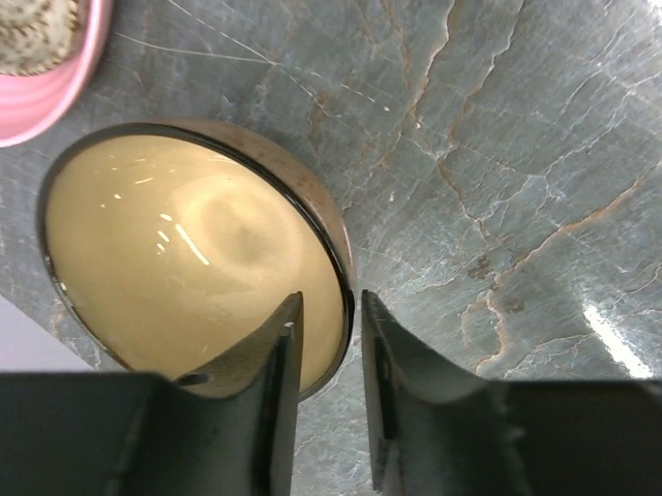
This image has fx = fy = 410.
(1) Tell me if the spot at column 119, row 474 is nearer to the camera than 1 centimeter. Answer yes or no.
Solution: no
